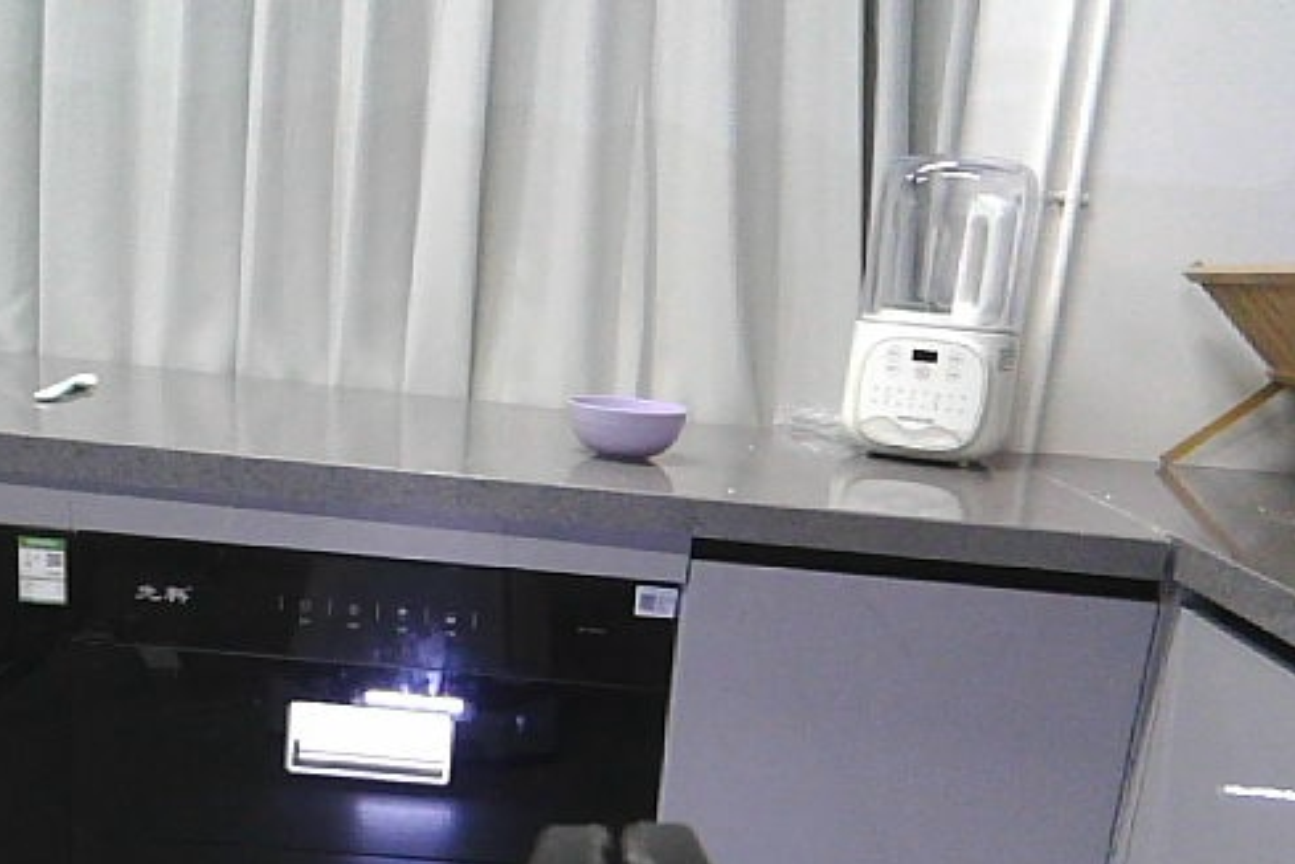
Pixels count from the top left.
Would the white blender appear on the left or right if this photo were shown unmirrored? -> Right
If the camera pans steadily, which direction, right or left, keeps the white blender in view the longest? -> Right
